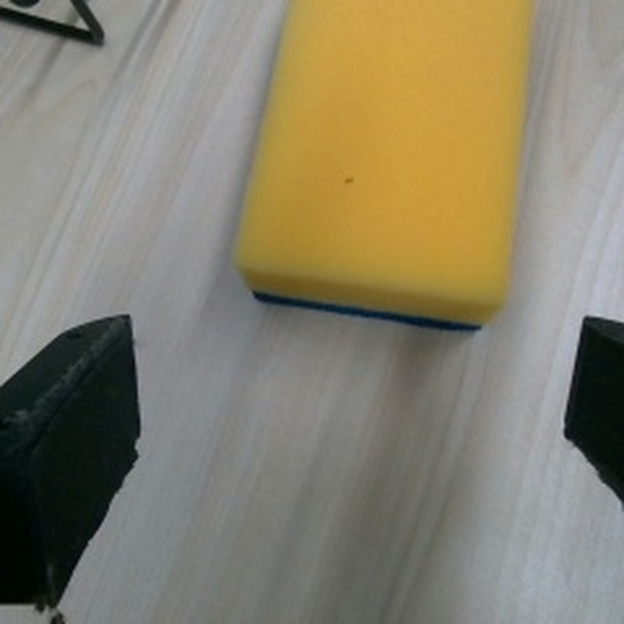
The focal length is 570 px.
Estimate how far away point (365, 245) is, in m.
0.141
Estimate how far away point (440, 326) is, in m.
0.163
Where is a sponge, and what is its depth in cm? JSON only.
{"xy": [391, 157], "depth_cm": 14.6}
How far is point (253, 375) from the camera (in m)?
0.171
